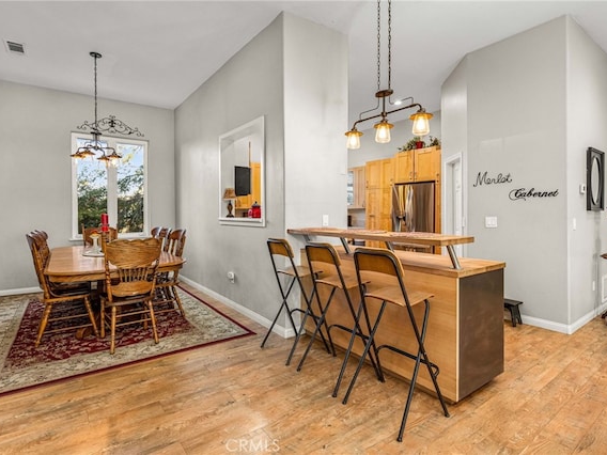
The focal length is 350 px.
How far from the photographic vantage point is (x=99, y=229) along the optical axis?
545 centimetres

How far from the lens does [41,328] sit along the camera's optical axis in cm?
319

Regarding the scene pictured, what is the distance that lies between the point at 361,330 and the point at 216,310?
216 centimetres

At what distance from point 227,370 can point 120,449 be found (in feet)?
3.12

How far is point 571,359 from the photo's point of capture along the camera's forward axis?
2.82 m

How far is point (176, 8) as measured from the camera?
3.36 m

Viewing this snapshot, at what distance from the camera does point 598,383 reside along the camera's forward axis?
241cm

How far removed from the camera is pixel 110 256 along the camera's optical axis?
2959 mm

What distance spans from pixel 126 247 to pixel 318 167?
6.33ft

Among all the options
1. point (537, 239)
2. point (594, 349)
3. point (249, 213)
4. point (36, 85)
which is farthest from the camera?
point (36, 85)

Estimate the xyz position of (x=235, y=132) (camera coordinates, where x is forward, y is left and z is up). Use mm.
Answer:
(4280, 819, 1145)

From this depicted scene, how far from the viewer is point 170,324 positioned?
3.75 m

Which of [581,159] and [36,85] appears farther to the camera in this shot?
[36,85]

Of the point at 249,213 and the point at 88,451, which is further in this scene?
the point at 249,213

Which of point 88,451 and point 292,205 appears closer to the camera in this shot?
point 88,451

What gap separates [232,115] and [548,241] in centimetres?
380

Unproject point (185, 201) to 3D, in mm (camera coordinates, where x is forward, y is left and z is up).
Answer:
(6061, 2013, 448)

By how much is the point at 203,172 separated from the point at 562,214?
4.52 m

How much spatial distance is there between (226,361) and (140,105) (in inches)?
204

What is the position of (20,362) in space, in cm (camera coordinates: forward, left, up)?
(284, 224, -107)

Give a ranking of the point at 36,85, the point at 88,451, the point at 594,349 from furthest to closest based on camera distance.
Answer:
the point at 36,85 > the point at 594,349 > the point at 88,451

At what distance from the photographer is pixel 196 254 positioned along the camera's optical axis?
18.2ft

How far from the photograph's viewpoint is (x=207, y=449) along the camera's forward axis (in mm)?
1819
